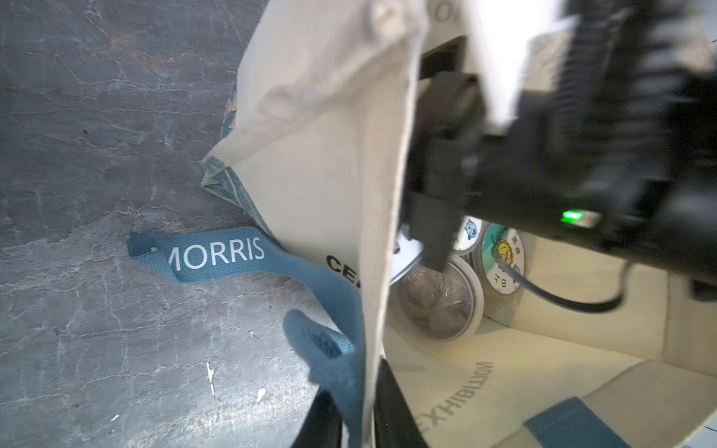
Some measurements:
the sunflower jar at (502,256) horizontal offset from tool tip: 15.1 centimetres to the right
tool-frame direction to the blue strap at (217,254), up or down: down
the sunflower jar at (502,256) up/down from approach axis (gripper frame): 5.4 centimetres down
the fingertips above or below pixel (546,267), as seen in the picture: below
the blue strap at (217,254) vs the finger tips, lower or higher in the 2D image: higher
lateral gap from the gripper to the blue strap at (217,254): 11.7 centimetres to the left
